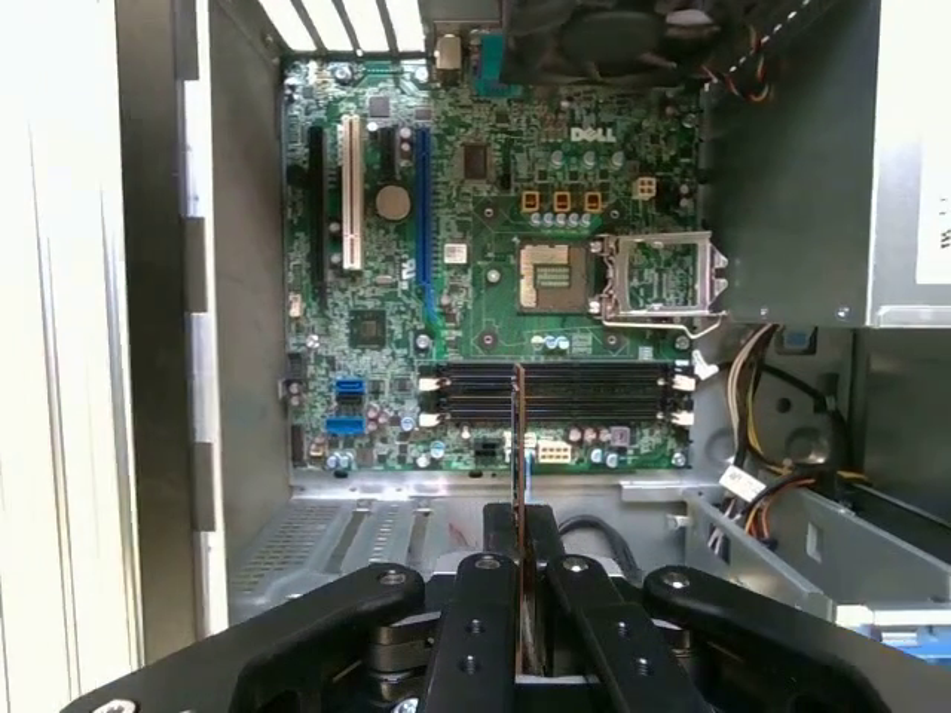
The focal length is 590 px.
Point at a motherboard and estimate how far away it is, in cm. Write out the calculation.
Pixel: (467, 216)
Edge pixels: (494, 36), (494, 468)
Size in the image = 468 - 36 = 432 px
Real size ~ 24.5 cm
Distance = focal length * real size / size in the image = 590 * 24.5 / 432 = 33.5 cm
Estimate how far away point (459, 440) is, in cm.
36.1
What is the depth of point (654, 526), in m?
0.383
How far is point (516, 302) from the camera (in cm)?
35.4
